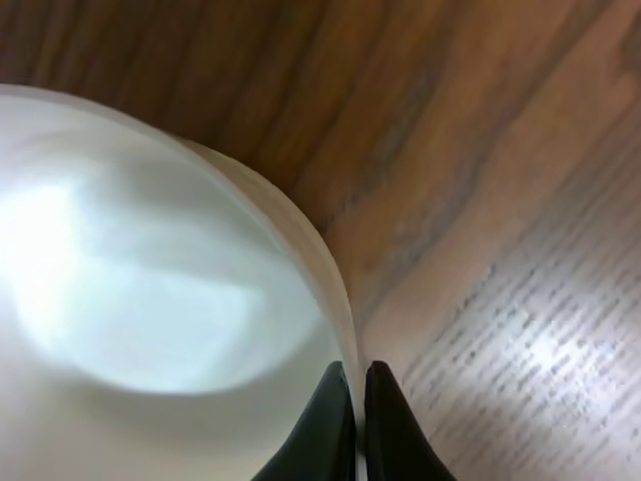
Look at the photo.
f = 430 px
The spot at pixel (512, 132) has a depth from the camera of 99 mm.
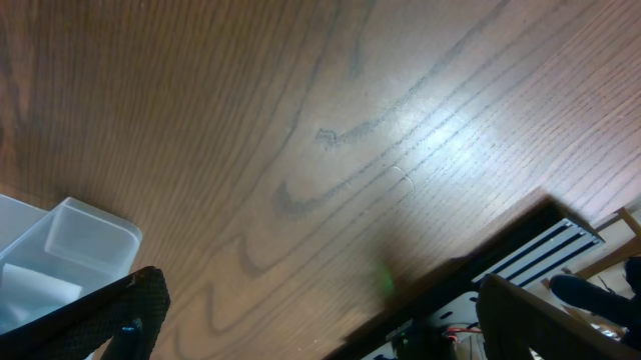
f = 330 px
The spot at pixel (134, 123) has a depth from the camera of 229 mm.
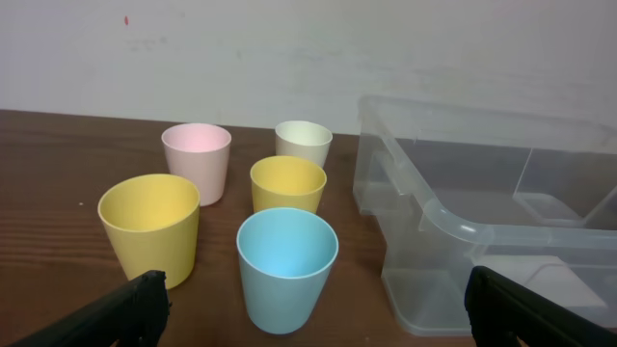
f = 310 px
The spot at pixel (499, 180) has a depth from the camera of 496 mm.
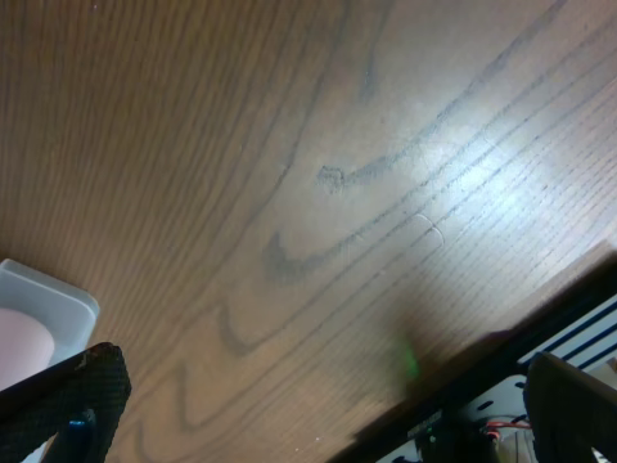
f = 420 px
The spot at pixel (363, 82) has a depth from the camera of 204 mm.
